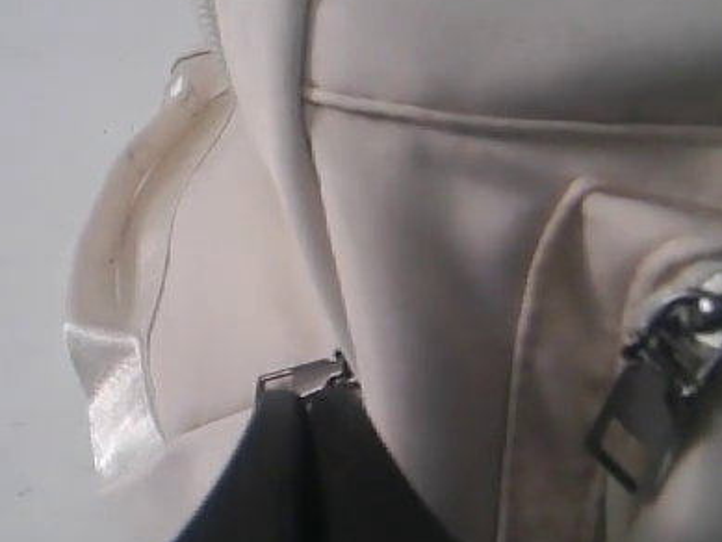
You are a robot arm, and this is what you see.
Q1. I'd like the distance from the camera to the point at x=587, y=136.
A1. Roughly 4.8 in from the viewpoint.

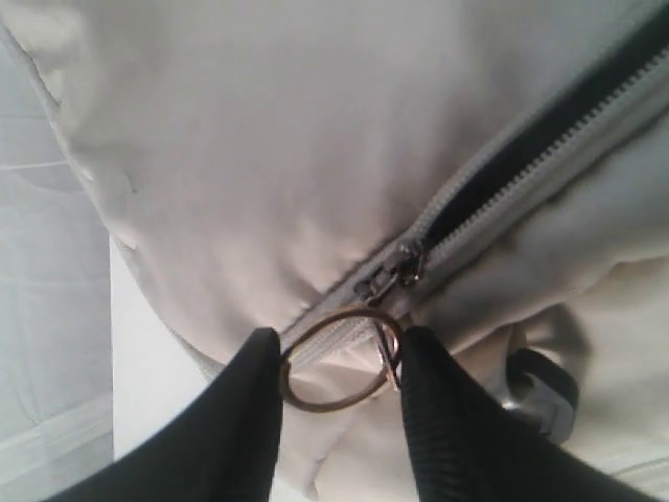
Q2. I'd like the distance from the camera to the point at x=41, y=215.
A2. Roughly 23.6 in from the viewpoint.

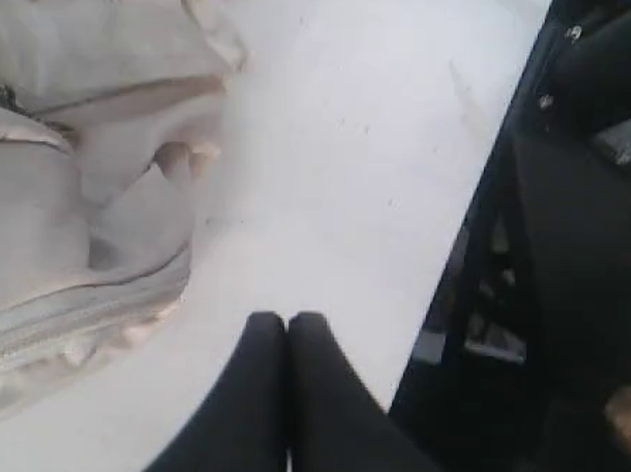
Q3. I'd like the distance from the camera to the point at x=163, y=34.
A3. Roughly 13.2 in from the viewpoint.

